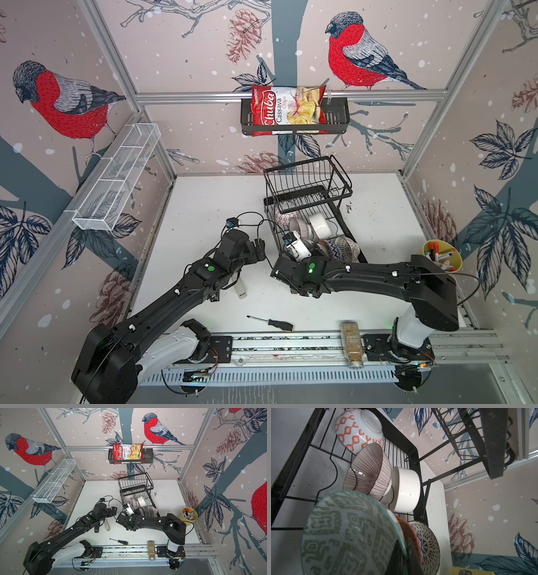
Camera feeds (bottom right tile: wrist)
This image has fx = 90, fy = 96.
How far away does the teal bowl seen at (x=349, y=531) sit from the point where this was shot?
approx. 13.2 cm
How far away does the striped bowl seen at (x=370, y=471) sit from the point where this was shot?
approx. 20.5 cm
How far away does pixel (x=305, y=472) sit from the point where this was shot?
approx. 16.3 cm
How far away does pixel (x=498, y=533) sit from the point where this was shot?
approx. 43.6 cm
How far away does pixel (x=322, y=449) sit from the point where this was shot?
approx. 19.0 cm
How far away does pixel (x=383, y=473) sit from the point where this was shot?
approx. 14.0 cm
